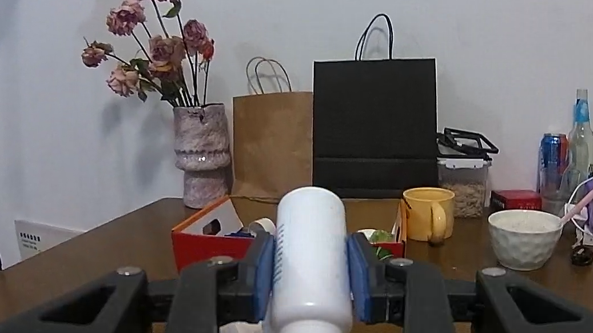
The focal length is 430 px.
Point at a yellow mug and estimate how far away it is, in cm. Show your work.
Location: (429, 205)
Opposite edges: (407, 216), (453, 216)
Span in the image = 453 - 407 = 46 px
Physical span ≈ 8.1 cm
Distance = focal length * physical span / span in the image = 430 * 8.1 / 46 = 75.7 cm
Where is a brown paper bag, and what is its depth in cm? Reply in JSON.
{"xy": [273, 125], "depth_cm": 97.1}
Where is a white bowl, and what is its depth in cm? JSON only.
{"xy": [524, 236], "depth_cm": 53.8}
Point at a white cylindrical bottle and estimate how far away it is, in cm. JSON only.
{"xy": [311, 299], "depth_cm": 10.9}
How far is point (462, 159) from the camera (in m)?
0.821
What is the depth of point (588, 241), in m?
0.614
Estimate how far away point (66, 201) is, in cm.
125.5
